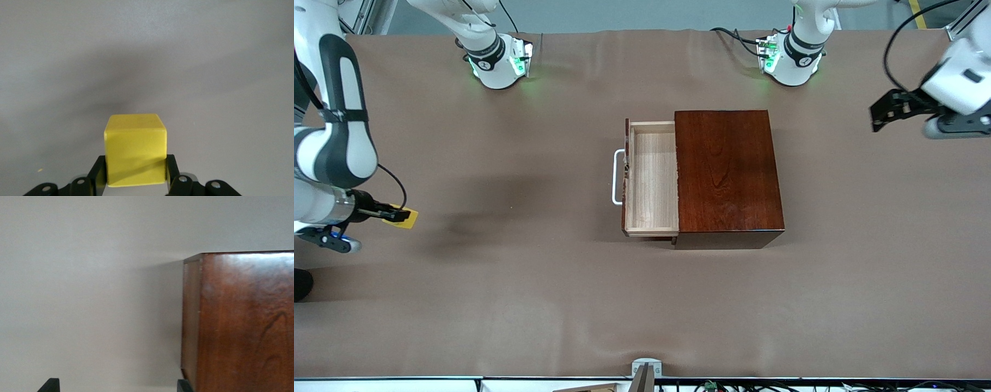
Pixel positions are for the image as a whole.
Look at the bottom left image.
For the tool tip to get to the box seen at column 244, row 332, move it 0.237m right, 0.005m up and 0.232m forward.
